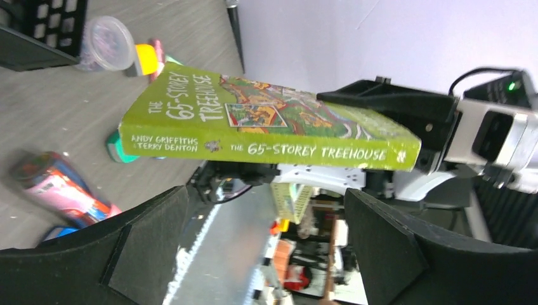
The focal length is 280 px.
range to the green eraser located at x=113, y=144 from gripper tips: 298 mm
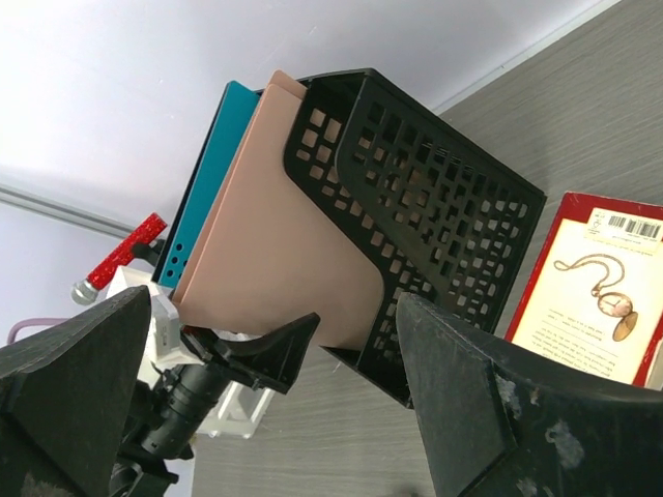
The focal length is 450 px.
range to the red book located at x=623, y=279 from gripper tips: 358 mm
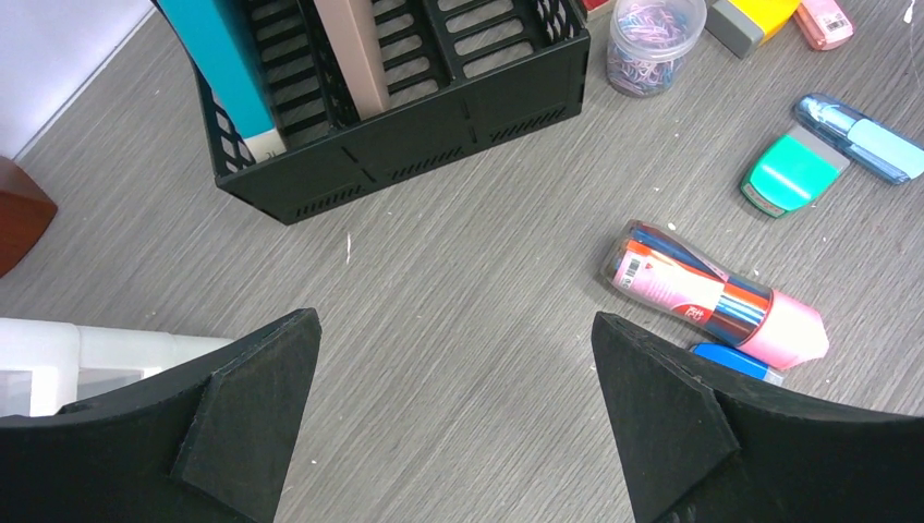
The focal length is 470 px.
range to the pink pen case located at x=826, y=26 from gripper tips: 370 mm
